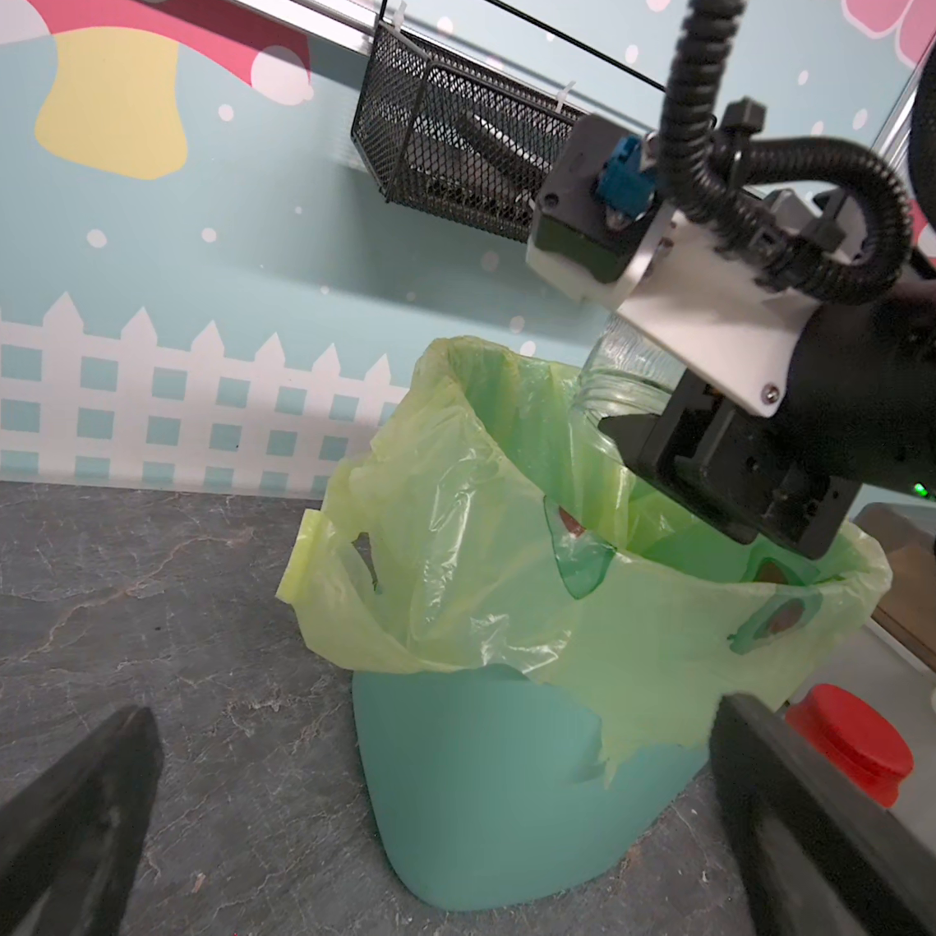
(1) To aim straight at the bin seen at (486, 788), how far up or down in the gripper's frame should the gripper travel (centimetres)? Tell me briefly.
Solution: Looks like 17.5 cm down.
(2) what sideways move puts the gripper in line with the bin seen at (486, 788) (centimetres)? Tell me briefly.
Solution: 2.8 cm to the right, approximately.
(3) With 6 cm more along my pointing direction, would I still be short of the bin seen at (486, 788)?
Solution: Yes
